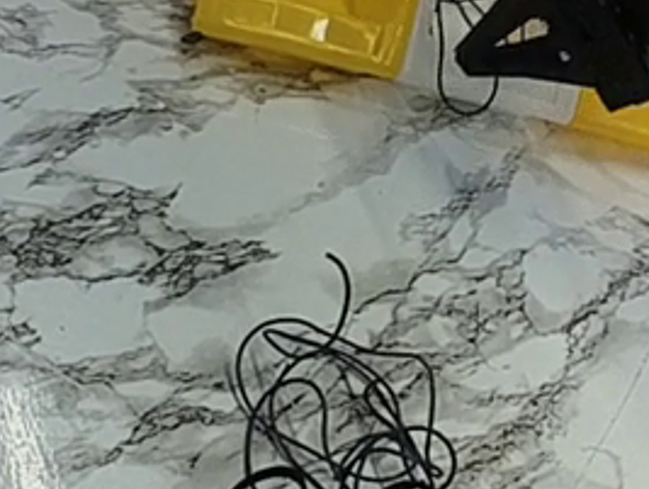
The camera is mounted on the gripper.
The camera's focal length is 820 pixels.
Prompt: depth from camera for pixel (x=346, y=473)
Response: Pixel (x=346, y=473) sits about 34 centimeters away.

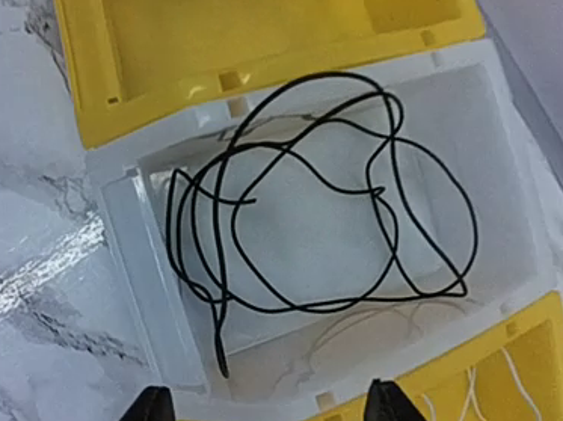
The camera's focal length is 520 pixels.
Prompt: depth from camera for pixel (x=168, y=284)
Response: Pixel (x=168, y=284) sits about 20 centimeters away.

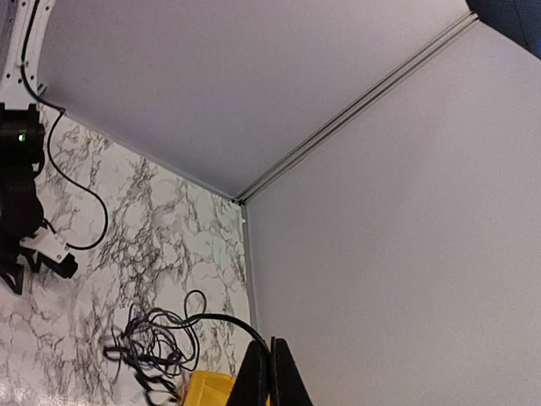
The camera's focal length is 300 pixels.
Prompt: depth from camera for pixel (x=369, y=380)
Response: Pixel (x=369, y=380) sits about 50 centimeters away.

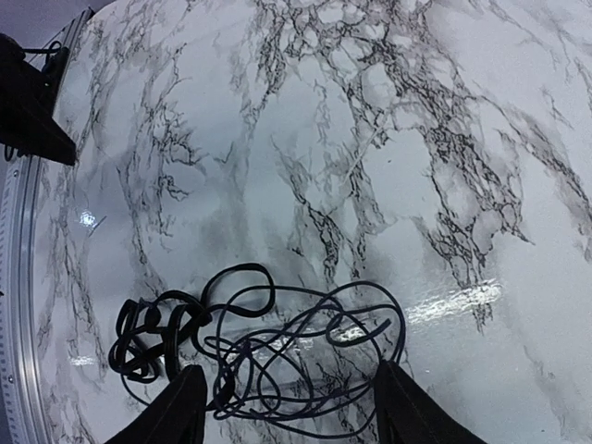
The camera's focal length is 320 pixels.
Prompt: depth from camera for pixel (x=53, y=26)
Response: Pixel (x=53, y=26) sits about 44 centimeters away.

